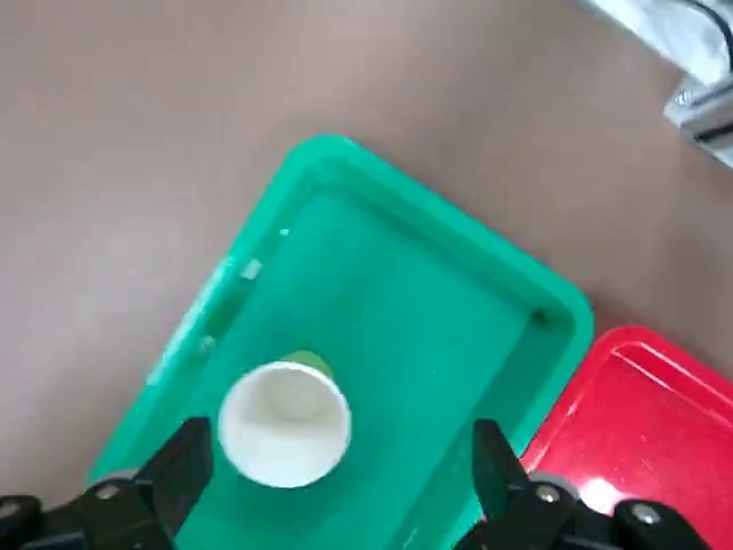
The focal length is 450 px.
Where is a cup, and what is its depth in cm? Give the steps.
Pixel: (301, 452)
Edges: (226, 457), (341, 393)
Size in the image = sqrt((341 - 226)^2 + (457 - 393)^2) = 132 px
Real size: about 7.5 cm
Depth = focal length * real size / size in the image = 450 * 7.5 / 132 = 25.6 cm
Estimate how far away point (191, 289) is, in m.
0.35
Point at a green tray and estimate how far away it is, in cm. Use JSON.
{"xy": [441, 329], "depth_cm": 35.6}
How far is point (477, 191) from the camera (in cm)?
35.4
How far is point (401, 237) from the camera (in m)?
0.35
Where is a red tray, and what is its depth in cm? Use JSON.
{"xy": [639, 424], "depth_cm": 36.3}
